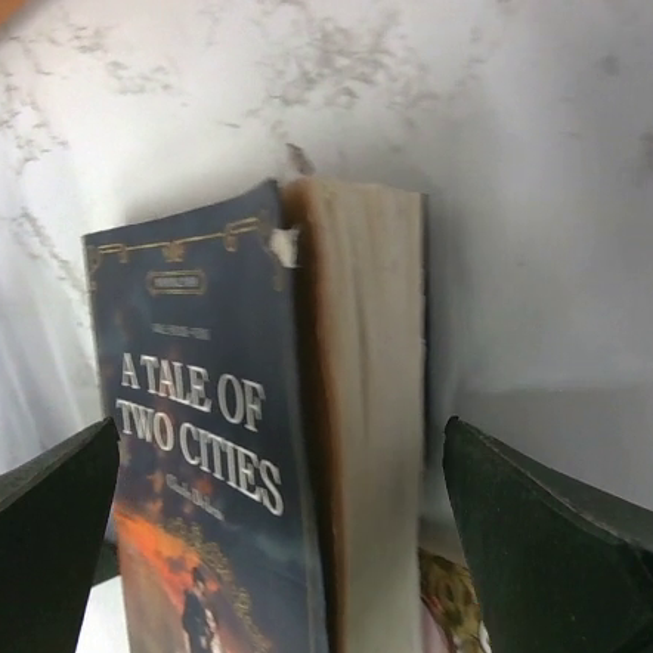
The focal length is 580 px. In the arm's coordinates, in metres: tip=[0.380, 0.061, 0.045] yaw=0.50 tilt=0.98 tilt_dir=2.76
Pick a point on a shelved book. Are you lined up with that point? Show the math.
Shelved book: pixel (256, 316)
Going straight down, the gripper lands at: (280, 436)
Offset right in the picture ≈ 0.001 m
Offset up in the picture ≈ 0.031 m
Picture right, in the arm's axes = (cos(yaw), sin(yaw)) = (cos(0.50), sin(0.50)) = (0.878, 0.479)
Picture up, in the arm's axes = (-sin(yaw), cos(yaw)) = (-0.479, 0.878)
Move = offset right · picture right + offset up · picture up = 0.001 · (0.878, 0.479) + 0.031 · (-0.479, 0.878) = (-0.014, 0.028) m
Goal = tip + move = (0.380, 0.061) + (-0.014, 0.028) = (0.366, 0.089) m
Length of the move = √((-0.014)² + 0.028²) = 0.031 m
Lined up (within 0.02 m)? 0.031 ≥ 0.02, so no
